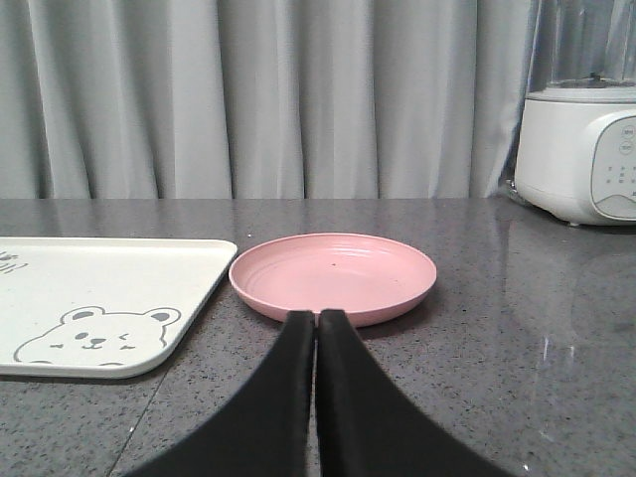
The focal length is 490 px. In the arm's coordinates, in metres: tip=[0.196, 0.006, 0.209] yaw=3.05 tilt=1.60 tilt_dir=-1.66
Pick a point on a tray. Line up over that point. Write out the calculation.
Tray: at (95, 307)
Going straight down, the gripper lands: below the image
Gap right in the image ≈ -0.202 m
Gap up in the image ≈ 0.302 m
Image right, in the arm's axes = (cos(yaw), sin(yaw)) = (cos(3.05), sin(3.05)) = (-0.996, 0.091)
Image up, in the arm's axes = (-sin(yaw), cos(yaw)) = (-0.091, -0.996)
Move = gap right * image right + gap up * image up = -0.202 * (-0.996, 0.091) + 0.302 * (-0.091, -0.996) = (0.174, -0.319) m
Target = tip + move = (0.196, 0.006) + (0.174, -0.319) = (0.370, -0.313) m
Distance to move = sqrt(0.174^2 + (-0.319)^2) = 0.363 m
Lined up before moving (within 0.02 m)? 0.363 >= 0.02, so no
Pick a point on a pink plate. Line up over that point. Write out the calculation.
Pink plate: at (370, 277)
Going straight down, the gripper lands: below the image
Gap right in the image ≈ 0.055 m
Gap up in the image ≈ 0.356 m
Image right, in the arm's axes = (cos(yaw), sin(yaw)) = (cos(3.05), sin(3.05)) = (-0.996, 0.091)
Image up, in the arm's axes = (-sin(yaw), cos(yaw)) = (-0.091, -0.996)
Move = gap right * image right + gap up * image up = 0.055 * (-0.996, 0.091) + 0.356 * (-0.091, -0.996) = (-0.087, -0.350) m
Target = tip + move = (0.196, 0.006) + (-0.087, -0.350) = (0.109, -0.344) m
Distance to move = sqrt((-0.087)^2 + (-0.350)^2) = 0.361 m
Lined up before moving (within 0.02 m)? 0.361 >= 0.02, so no
